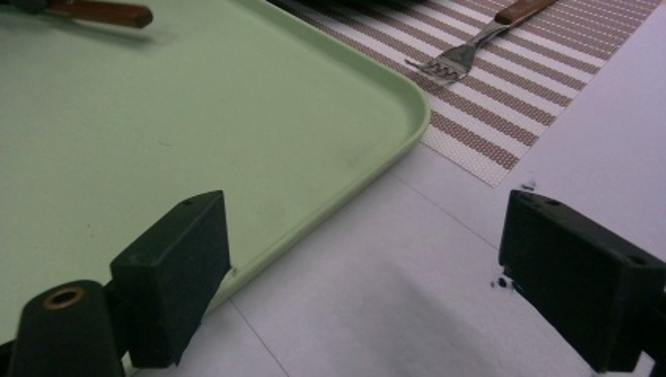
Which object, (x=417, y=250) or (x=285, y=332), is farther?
(x=417, y=250)

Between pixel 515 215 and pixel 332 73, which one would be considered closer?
pixel 515 215

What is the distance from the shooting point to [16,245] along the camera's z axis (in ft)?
0.454

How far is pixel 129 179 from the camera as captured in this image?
16.0 cm

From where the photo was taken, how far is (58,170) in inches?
6.39

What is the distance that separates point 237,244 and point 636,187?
19.0 cm

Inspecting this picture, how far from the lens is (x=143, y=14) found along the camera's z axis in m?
0.217

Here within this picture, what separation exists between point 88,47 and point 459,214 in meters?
0.253

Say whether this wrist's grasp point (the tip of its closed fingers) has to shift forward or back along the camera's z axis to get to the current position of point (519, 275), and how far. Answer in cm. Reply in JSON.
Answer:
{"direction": "back", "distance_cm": 2.1}

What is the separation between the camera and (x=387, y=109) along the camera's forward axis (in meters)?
0.191

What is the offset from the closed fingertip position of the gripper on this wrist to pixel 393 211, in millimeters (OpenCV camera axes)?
(19, 2, 40)

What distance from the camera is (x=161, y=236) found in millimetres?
70

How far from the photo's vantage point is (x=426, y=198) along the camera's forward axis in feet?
0.515

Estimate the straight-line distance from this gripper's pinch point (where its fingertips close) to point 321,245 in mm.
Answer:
36

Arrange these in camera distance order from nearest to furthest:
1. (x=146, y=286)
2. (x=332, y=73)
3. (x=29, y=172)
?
(x=146, y=286)
(x=29, y=172)
(x=332, y=73)

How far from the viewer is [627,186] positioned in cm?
16.5

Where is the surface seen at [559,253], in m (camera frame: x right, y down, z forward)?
(0.052, 0.015, 0.076)

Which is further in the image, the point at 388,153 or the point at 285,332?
the point at 388,153

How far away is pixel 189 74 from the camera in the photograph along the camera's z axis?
20.8cm

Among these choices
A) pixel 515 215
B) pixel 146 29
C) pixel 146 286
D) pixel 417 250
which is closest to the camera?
pixel 146 286

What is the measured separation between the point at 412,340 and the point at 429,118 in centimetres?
10.4

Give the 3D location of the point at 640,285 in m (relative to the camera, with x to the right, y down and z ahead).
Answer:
(0.056, 0.018, 0.062)

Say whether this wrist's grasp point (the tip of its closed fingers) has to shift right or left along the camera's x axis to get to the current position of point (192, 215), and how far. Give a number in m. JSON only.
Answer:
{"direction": "left", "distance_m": 0.041}

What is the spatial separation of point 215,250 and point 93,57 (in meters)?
0.209

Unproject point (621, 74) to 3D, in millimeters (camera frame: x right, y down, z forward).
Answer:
(187, -74, 219)

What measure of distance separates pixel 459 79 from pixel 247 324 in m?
0.183

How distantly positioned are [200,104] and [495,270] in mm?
171
